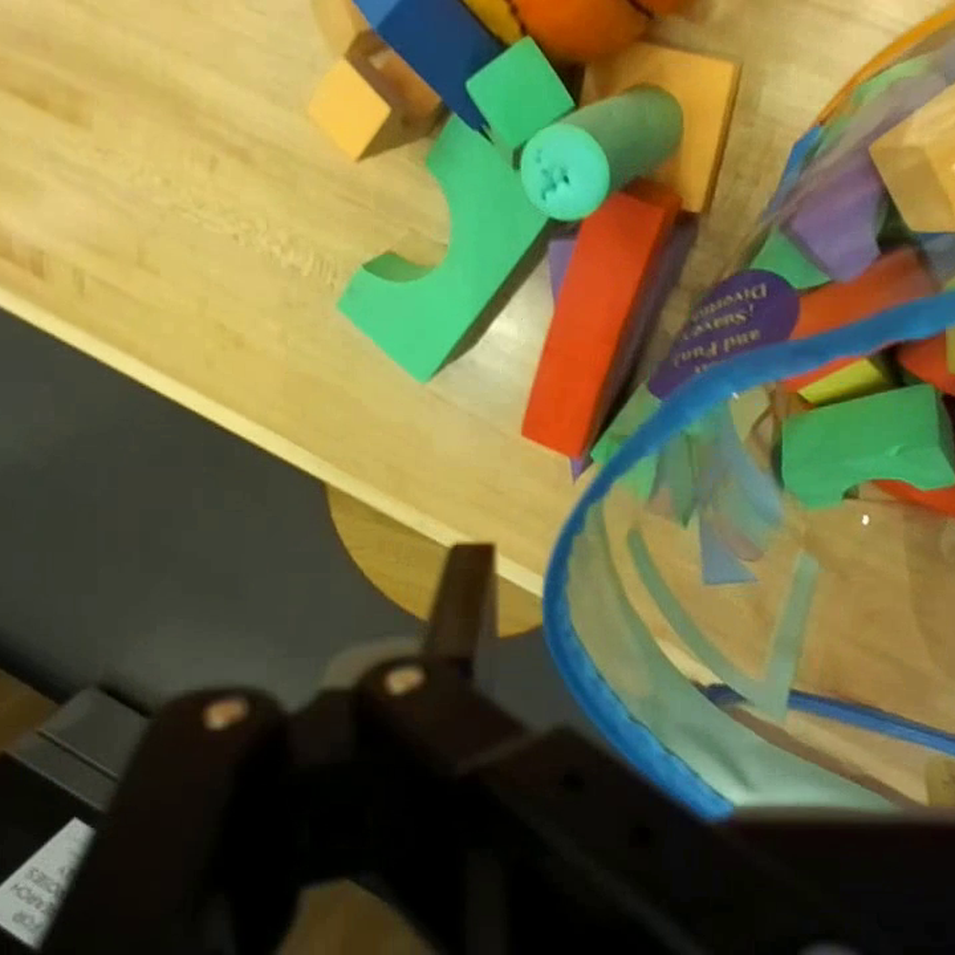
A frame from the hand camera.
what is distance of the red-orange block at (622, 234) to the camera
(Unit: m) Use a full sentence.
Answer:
In this image, the depth of the red-orange block at (622, 234) is roughly 0.469 meters.
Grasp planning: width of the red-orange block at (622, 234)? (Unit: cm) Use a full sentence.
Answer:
For the red-orange block at (622, 234), the width is 4.0 centimeters.
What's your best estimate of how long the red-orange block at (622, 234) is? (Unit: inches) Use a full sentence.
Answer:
Judging from the image, the red-orange block at (622, 234) is about 5.9 inches long.
